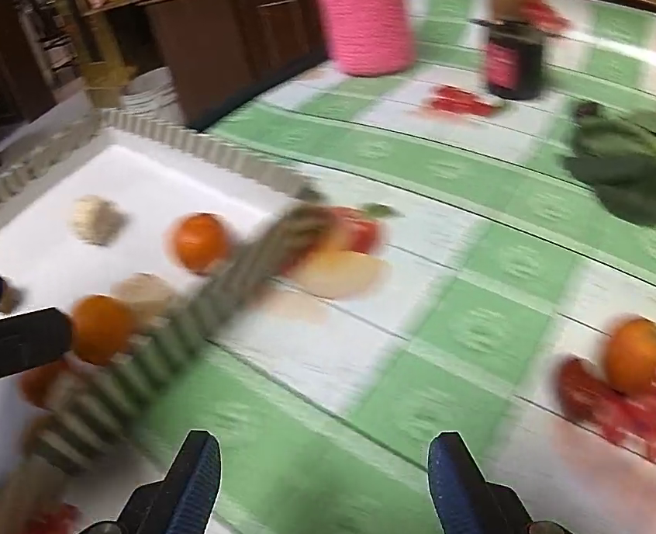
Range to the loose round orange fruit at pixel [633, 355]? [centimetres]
15.2 cm.
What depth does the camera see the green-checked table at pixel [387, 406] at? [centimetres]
18.4 cm.
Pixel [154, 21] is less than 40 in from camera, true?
No.
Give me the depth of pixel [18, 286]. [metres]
0.261 m.
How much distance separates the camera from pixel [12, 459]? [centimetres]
17.8 cm.
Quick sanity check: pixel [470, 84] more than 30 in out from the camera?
No.
